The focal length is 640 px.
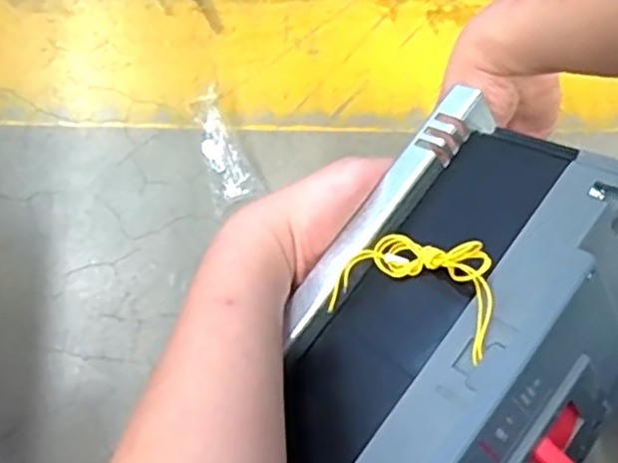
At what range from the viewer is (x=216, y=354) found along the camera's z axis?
29.5 centimetres

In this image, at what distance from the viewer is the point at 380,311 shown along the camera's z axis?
14.08 inches

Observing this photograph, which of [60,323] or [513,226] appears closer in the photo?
[513,226]

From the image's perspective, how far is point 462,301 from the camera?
0.334 m

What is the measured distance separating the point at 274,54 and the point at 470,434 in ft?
1.373

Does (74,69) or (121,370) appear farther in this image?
(74,69)

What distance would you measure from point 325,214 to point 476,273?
3.69 inches

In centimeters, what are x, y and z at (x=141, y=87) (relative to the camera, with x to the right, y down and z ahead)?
(-15.7, -13.4, 59.9)

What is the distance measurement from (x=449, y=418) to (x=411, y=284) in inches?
3.10

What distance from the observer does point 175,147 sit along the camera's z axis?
0.588m

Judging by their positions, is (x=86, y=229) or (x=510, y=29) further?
(x=86, y=229)

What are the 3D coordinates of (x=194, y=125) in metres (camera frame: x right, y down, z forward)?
(-0.105, -0.097, 0.590)

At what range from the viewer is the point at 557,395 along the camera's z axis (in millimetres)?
327

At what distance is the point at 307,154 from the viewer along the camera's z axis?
1.919 ft

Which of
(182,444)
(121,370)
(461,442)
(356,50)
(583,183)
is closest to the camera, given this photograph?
(182,444)

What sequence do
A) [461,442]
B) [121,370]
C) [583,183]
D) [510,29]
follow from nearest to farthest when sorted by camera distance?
[461,442], [583,183], [510,29], [121,370]

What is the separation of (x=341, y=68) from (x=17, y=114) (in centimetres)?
30.5

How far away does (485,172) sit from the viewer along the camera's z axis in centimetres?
37.7

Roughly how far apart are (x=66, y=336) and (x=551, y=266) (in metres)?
0.414

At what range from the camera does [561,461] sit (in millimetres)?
324

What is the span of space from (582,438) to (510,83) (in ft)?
0.753

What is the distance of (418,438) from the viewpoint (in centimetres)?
30.6

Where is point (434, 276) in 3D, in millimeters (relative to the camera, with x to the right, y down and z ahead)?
(68, 25, 348)
